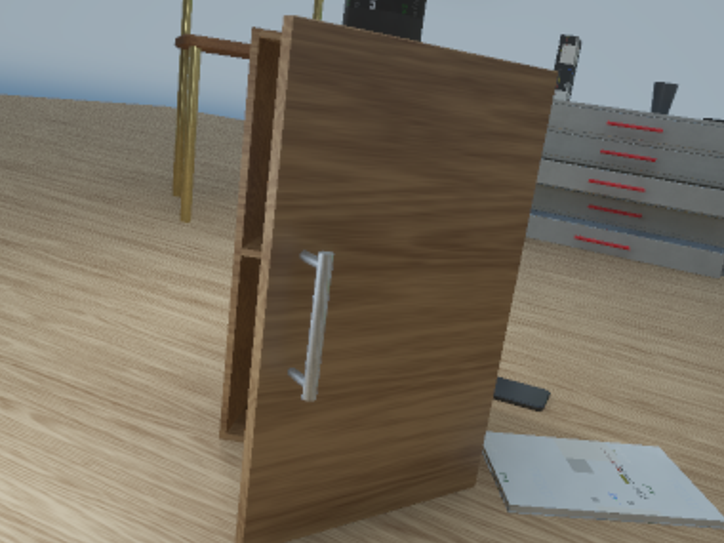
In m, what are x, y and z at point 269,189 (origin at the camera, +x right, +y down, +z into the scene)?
(-0.067, -0.059, 0.526)

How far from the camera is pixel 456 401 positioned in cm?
69.1

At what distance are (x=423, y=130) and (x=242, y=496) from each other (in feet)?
1.10

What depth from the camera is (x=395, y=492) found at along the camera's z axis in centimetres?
67.8

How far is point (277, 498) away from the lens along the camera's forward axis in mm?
596

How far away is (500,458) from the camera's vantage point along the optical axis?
2.631 ft

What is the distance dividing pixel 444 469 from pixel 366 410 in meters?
0.14

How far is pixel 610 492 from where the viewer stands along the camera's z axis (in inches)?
29.75

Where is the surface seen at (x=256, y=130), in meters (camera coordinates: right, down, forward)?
(-0.105, -0.140, 0.722)

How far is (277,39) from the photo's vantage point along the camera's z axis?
0.68 metres

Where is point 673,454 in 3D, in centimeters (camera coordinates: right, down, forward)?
(40.4, 23.6, 89.1)

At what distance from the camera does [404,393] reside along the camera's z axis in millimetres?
647

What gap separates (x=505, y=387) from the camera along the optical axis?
1.02 meters

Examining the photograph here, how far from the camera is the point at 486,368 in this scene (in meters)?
0.70
